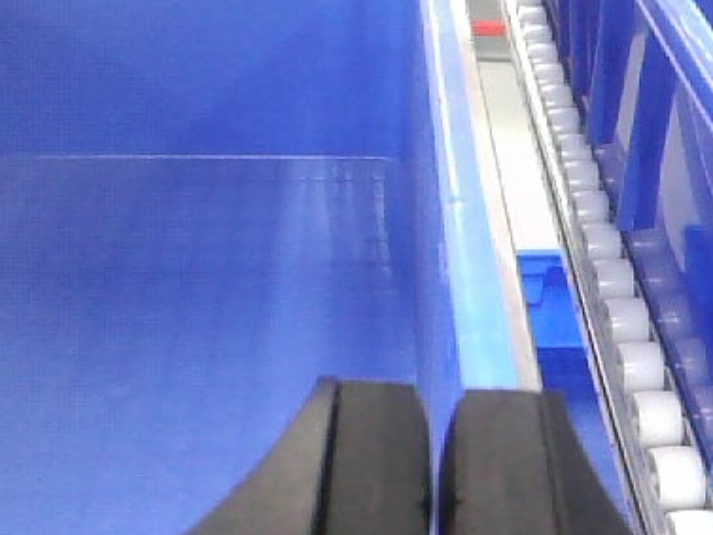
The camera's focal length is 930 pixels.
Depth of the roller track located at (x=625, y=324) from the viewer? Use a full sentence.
The distance between the lens and the roller track located at (x=625, y=324) is 52.1 cm.
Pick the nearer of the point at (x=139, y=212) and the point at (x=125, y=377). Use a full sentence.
Weighing the point at (x=139, y=212) against the point at (x=125, y=377) for camera distance, the nearer is the point at (x=125, y=377).
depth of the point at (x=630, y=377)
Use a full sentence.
The distance from the camera to the point at (x=630, y=377) is 49.5 cm.
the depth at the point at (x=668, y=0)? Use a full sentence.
The camera sees the point at (x=668, y=0) at a depth of 44.7 cm.
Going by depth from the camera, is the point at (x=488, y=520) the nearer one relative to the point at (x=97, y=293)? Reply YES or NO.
YES.
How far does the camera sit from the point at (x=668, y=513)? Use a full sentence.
The z-distance from the camera to the point at (x=668, y=513) is 43.2 cm.
